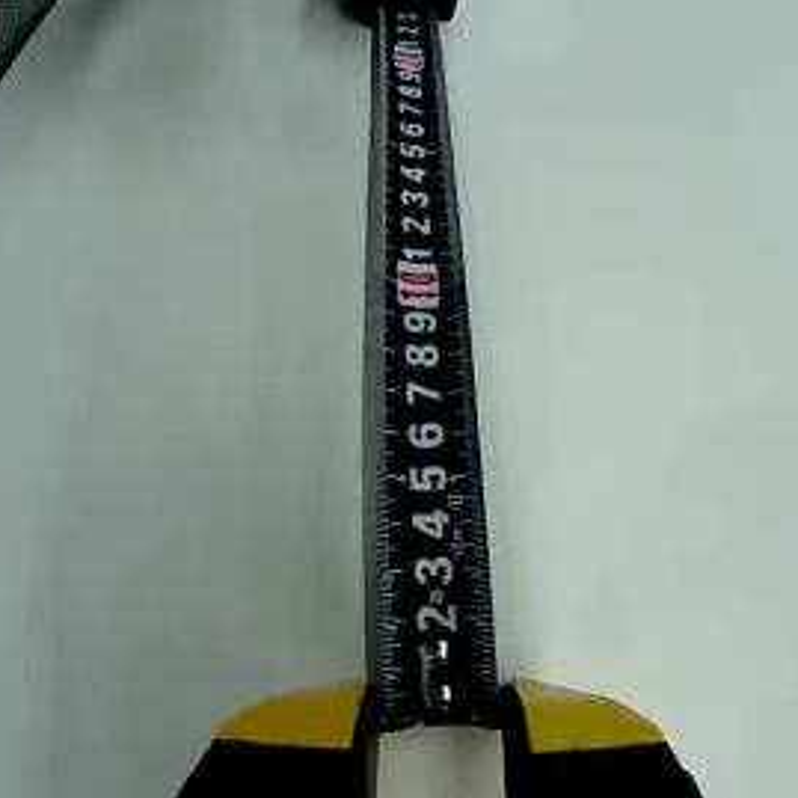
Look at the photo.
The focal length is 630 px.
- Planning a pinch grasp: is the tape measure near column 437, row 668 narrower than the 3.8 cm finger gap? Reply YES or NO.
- YES.
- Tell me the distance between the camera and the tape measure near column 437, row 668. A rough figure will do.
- About 11 cm.
